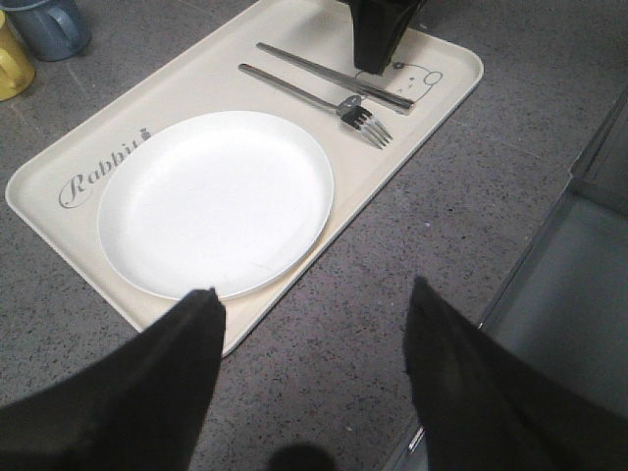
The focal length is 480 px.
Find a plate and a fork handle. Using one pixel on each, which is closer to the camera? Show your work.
Plate: at (219, 203), depth ~ 39.0 cm
Fork handle: at (267, 78), depth ~ 47.9 cm
Comparison: 39.0 < 47.9
Closer: plate
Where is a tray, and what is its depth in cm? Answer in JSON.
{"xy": [55, 190], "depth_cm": 41.8}
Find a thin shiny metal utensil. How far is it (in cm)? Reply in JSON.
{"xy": [351, 113], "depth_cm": 42.1}
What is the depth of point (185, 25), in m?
0.556
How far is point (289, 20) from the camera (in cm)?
53.7
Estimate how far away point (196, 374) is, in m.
0.101
